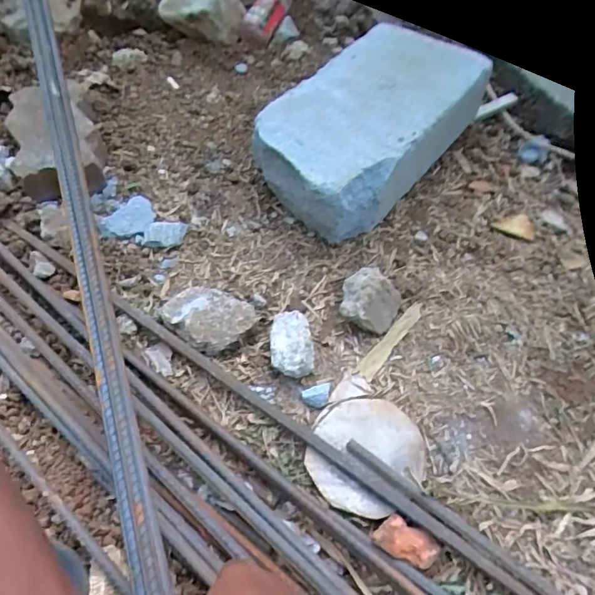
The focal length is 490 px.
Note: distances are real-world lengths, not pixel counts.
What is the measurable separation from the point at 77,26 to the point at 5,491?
0.918 meters

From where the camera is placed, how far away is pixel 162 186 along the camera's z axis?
0.713 meters

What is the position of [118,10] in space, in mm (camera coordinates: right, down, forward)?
(-299, -479, 812)

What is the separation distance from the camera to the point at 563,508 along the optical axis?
17.60 inches

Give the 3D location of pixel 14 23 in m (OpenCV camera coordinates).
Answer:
(-0.474, -0.458, 0.814)

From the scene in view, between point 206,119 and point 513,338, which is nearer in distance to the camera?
point 513,338

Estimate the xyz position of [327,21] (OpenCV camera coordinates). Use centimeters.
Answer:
(5.9, -54.7, 96.5)

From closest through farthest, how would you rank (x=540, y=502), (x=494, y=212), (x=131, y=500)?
(x=131, y=500), (x=540, y=502), (x=494, y=212)

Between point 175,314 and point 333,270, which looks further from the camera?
point 333,270

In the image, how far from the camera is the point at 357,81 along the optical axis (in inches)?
26.95

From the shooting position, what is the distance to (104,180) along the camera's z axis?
0.688m

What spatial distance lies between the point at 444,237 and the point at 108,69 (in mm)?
661

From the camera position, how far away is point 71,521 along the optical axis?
411 mm

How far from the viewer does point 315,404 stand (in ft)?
1.630

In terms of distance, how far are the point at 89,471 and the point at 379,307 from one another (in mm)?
340

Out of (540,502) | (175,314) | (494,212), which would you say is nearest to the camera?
(540,502)

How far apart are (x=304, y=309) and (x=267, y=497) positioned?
0.706ft

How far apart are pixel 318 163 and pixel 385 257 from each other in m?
0.147

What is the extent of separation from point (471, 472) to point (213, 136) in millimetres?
602

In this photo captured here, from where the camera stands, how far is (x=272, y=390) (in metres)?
0.516

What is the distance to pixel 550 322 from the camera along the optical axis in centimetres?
57.6

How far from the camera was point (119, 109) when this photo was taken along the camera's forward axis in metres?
0.814

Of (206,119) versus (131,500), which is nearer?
(131,500)
